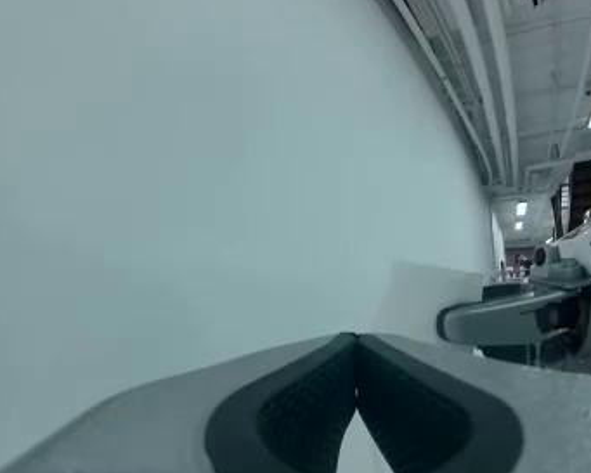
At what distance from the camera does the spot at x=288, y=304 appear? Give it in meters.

0.47 m.

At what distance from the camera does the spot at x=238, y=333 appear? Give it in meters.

0.39 m.

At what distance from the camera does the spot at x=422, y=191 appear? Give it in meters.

1.03 m.

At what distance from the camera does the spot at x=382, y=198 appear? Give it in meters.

0.75 m.

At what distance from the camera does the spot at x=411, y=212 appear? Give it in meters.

0.92 m.

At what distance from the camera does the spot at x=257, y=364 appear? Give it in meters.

0.08 m.

